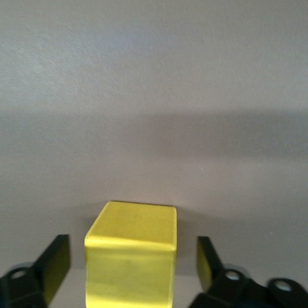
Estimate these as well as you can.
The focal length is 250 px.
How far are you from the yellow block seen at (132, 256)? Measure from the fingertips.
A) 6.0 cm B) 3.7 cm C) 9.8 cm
B
